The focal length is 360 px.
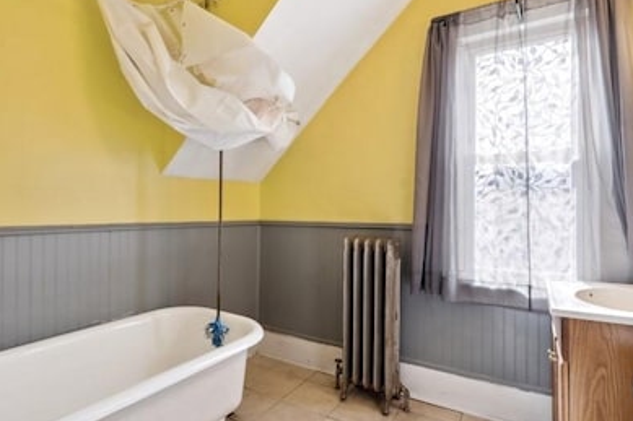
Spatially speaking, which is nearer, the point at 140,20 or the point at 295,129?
the point at 140,20

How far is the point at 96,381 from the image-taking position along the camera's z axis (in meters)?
1.58

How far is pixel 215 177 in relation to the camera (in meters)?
2.41

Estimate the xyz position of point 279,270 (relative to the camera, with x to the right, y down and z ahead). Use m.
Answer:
(-0.31, 0.45, 2.67)

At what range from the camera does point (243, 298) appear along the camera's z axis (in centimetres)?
263

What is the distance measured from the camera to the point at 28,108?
4.75 ft

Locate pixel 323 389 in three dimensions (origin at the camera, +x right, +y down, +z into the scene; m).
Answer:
(0.01, 1.10, 2.24)

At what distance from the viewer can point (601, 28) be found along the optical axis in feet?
5.50

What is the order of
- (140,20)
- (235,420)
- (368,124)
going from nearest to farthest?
(140,20) → (235,420) → (368,124)

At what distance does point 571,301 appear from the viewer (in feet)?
4.60

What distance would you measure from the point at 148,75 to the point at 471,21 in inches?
66.3

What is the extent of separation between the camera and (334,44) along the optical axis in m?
2.14

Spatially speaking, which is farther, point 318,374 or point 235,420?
point 318,374

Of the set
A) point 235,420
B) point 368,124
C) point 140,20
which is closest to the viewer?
point 140,20

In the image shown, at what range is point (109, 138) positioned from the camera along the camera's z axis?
177 cm

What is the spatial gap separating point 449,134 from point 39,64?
2.06 m

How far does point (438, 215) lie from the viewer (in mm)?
2015

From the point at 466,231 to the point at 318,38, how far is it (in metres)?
1.37

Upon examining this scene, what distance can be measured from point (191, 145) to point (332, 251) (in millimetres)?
1161

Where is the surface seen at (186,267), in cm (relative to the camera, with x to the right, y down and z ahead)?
(-86, 36, 223)

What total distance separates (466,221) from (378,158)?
2.09 ft

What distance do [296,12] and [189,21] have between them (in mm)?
590
